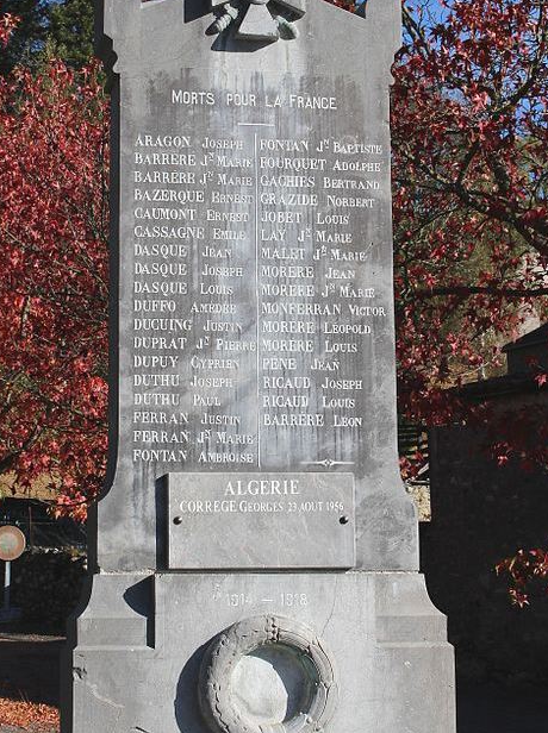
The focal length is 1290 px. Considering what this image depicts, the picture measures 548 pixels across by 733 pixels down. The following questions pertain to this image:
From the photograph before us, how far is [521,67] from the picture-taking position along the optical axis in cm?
1041

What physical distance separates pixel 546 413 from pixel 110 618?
4.92 m

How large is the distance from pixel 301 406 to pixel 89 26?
34.0 meters

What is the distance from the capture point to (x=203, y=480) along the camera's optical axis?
5.93 meters

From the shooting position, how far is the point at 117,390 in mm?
6021

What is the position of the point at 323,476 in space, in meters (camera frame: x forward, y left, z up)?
(6.07, -0.23, -0.52)

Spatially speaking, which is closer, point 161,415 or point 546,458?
point 161,415

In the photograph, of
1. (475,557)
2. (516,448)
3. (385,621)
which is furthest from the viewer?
(475,557)

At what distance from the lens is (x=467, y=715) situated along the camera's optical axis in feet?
58.0

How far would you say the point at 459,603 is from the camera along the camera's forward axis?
70.8 feet

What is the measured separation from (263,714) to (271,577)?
0.62m

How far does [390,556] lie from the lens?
20.0 feet

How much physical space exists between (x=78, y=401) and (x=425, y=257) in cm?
506

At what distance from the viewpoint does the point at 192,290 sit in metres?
6.13

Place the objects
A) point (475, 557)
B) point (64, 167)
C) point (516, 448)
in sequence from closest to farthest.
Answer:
point (516, 448) < point (64, 167) < point (475, 557)

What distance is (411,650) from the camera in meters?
5.93

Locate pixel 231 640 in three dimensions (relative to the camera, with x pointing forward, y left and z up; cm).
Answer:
(572, 19, -122)

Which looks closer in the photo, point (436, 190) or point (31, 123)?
point (436, 190)

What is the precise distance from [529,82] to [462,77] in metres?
0.55

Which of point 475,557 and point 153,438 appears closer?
point 153,438

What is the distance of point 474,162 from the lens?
10.8 metres

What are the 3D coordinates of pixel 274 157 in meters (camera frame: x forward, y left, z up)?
(6.33, 0.00, 1.02)

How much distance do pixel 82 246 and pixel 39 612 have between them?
17426 mm
